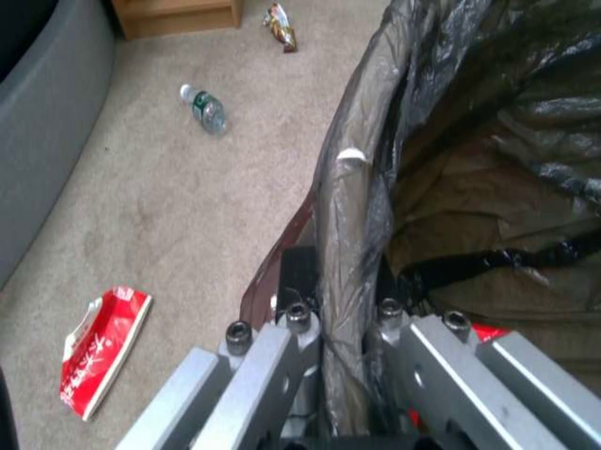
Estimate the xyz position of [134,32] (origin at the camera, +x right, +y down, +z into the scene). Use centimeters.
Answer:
(-54.5, -48.9, 100.1)

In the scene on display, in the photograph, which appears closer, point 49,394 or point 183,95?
point 49,394

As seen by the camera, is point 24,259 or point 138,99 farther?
point 138,99

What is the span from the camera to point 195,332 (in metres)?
0.523

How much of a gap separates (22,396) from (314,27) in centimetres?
96.6

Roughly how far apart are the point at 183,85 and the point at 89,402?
589 millimetres

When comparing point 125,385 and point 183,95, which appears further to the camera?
point 183,95

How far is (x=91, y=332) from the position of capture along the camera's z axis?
487 mm

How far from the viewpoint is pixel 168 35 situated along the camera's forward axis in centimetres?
100.0

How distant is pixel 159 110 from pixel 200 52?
220 millimetres

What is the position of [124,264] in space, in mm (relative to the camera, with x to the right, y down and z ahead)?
(-344, 52, 596)

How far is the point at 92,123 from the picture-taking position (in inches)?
31.32

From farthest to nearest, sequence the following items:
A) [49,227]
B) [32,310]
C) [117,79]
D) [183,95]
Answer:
1. [117,79]
2. [183,95]
3. [49,227]
4. [32,310]

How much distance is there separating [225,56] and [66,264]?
0.593 m

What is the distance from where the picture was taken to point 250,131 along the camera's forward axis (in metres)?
0.750

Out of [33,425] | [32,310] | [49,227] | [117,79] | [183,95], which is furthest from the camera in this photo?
[117,79]

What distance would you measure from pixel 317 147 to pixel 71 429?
1.942 ft

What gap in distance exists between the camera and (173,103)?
0.821 meters

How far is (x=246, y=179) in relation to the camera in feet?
2.213

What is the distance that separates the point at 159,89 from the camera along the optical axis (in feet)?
2.813

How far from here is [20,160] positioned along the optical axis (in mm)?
602

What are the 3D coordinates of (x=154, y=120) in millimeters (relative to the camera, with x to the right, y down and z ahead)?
(-377, -211, 791)

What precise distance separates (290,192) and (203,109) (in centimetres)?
27.2
